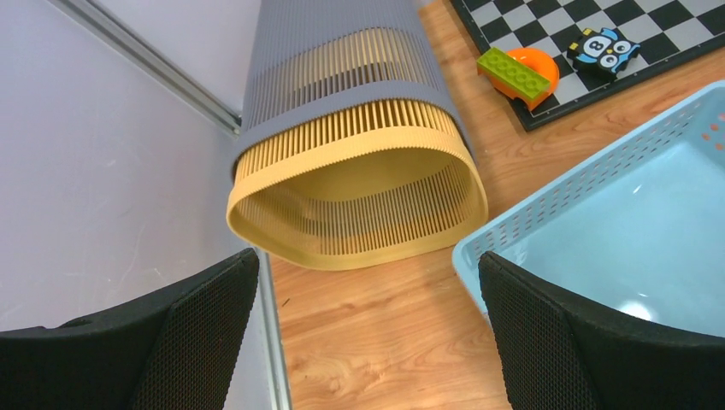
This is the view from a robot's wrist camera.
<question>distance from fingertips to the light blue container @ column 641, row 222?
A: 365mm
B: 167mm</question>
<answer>A</answer>
